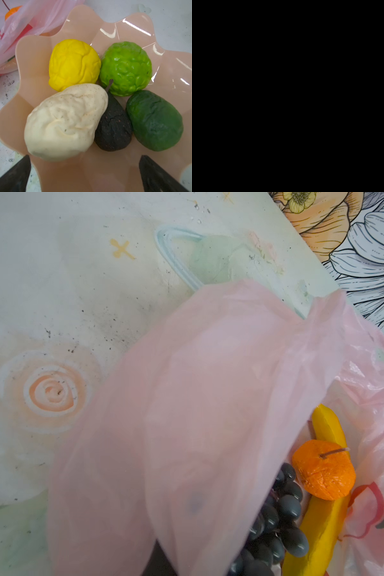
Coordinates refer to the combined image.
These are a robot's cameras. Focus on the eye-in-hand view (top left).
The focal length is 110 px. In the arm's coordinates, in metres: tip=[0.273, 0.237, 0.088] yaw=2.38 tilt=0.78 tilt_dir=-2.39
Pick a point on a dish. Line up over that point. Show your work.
Dish: pixel (179, 71)
Where the gripper would land: (81, 151)
Gap right in the image ≈ 0.141 m
Gap up in the image ≈ 0.103 m
Image right, in the arm's axes = (cos(yaw), sin(yaw)) = (cos(2.38), sin(2.38)) = (-0.724, 0.690)
Image up, in the arm's axes = (-sin(yaw), cos(yaw)) = (-0.690, -0.724)
Move = gap right × image right + gap up × image up = 0.141 × (-0.724, 0.690) + 0.103 × (-0.690, -0.724) = (-0.173, 0.023) m
Goal = tip + move = (0.273, 0.237) + (-0.173, 0.023) = (0.100, 0.260) m
Length of the move = √((-0.173)² + 0.023²) = 0.175 m
Lined up before moving (within 0.02 m)? 0.175 ≥ 0.02, so no
